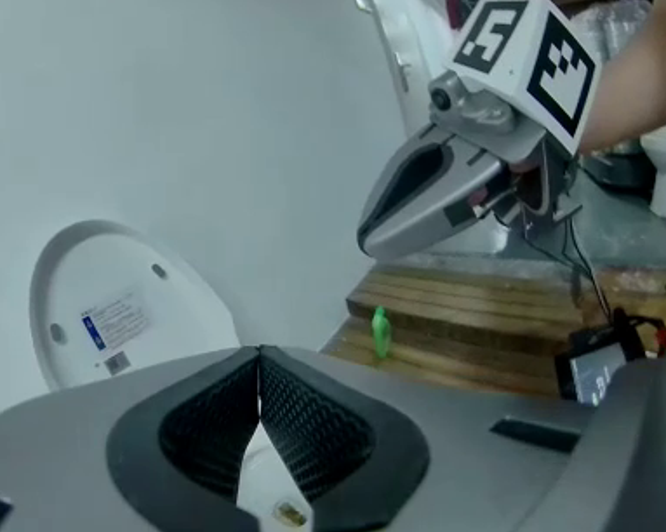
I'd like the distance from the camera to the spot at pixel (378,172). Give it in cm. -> 153.3cm
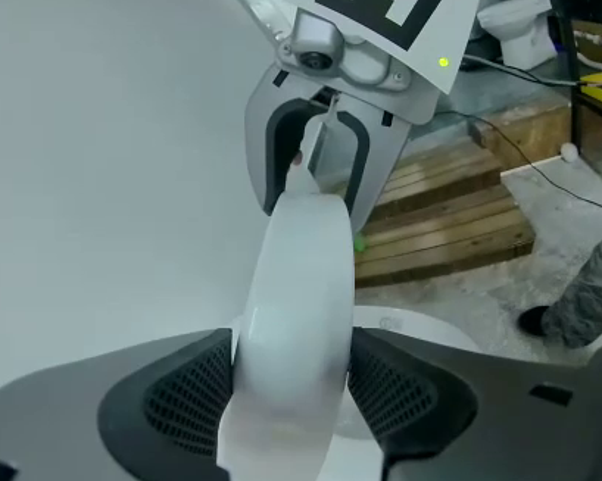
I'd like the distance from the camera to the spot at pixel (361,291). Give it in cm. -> 107.1cm
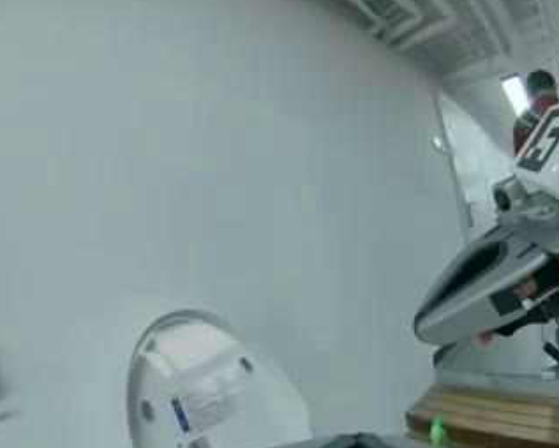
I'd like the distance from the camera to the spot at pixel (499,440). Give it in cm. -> 59.5cm
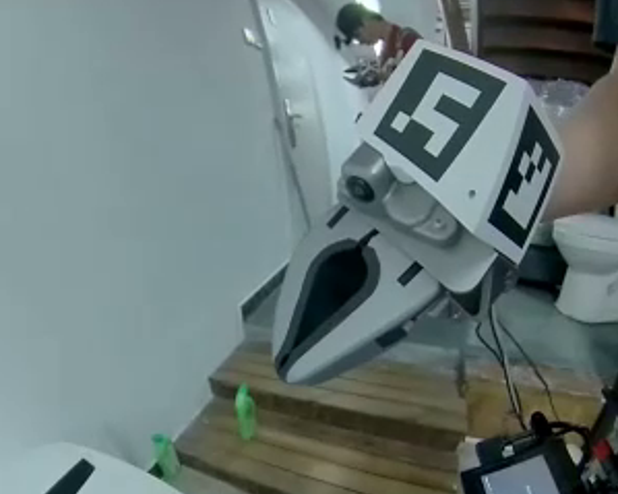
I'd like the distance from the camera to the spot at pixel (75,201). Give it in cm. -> 70.5cm
